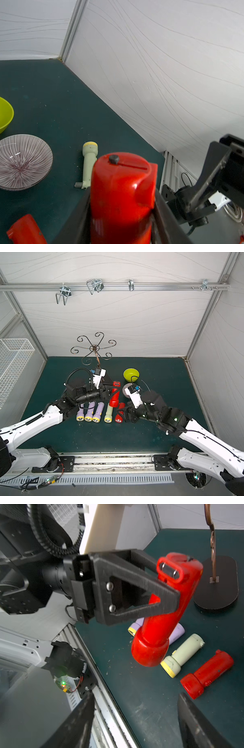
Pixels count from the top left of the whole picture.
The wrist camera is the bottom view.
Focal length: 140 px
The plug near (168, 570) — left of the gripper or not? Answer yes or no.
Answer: No
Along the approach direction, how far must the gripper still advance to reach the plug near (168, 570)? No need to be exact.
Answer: 6 cm
